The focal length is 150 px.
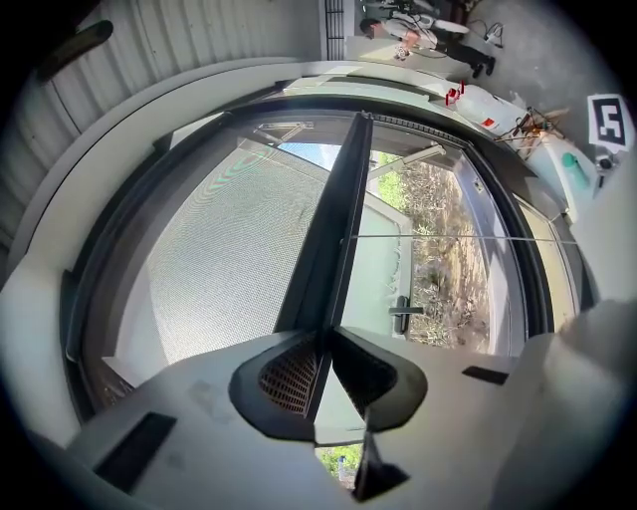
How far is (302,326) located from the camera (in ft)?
0.34

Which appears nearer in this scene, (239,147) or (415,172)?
(239,147)

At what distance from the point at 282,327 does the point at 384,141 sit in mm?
518

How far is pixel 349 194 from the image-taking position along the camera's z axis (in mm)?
138

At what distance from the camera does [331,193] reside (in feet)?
0.44

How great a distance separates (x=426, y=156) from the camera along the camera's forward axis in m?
0.35

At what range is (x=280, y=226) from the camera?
0.42 metres

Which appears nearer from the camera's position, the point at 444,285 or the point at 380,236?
the point at 380,236

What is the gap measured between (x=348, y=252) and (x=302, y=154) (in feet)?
1.67

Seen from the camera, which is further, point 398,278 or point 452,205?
point 452,205

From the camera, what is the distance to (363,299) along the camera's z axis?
0.43 m

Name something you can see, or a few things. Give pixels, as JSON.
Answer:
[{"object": "grey mesh window screen", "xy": [220, 268]}]

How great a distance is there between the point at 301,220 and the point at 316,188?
0.15m

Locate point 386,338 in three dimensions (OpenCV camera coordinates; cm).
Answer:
(3.8, 4.9, 7.8)

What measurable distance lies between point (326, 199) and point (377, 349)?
0.12 metres

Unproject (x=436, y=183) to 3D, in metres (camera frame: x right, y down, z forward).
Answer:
(1.769, -1.091, 1.858)

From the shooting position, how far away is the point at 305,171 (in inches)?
19.91

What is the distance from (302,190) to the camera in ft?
1.59
